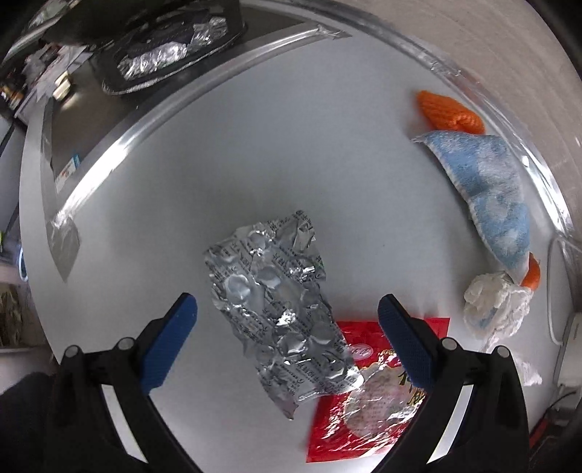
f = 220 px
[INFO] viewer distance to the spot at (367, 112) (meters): 0.168
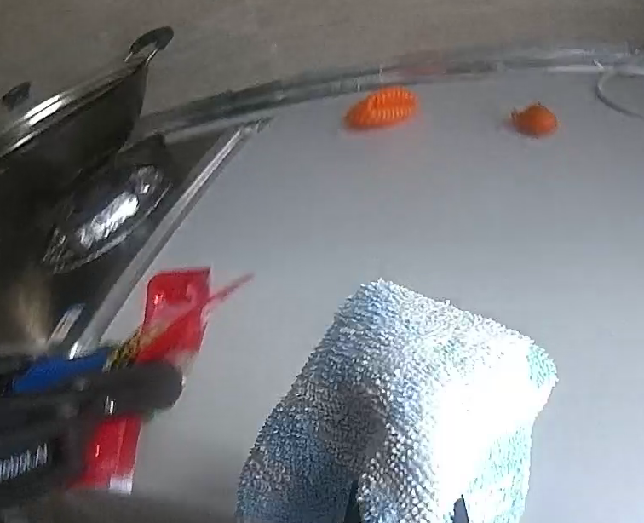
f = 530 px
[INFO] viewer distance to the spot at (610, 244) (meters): 0.334
